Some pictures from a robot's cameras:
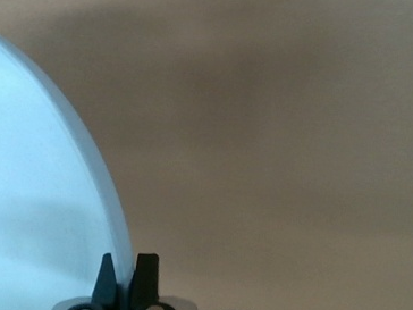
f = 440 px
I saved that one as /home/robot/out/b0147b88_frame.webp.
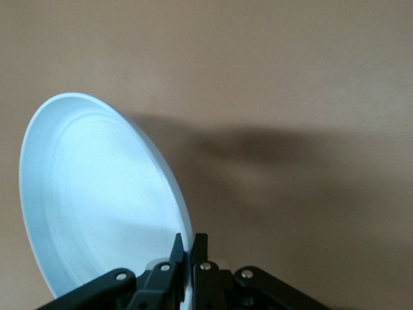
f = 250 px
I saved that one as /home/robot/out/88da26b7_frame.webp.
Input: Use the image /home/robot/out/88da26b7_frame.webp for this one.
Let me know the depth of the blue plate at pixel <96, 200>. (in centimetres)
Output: About 21.3 centimetres
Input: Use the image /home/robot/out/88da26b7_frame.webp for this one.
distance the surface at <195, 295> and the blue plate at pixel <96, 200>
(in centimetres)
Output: About 15.4 centimetres
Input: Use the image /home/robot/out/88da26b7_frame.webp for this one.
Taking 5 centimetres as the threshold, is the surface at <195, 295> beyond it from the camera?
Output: Yes
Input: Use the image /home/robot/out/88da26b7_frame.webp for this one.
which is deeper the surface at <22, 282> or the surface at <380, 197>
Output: The surface at <22, 282>
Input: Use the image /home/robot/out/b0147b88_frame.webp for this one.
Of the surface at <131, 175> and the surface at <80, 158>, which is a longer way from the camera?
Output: The surface at <131, 175>
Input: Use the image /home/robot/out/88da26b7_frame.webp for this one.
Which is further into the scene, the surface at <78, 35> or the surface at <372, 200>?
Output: The surface at <78, 35>
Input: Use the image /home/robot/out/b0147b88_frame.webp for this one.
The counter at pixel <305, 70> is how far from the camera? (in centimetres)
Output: About 35.0 centimetres
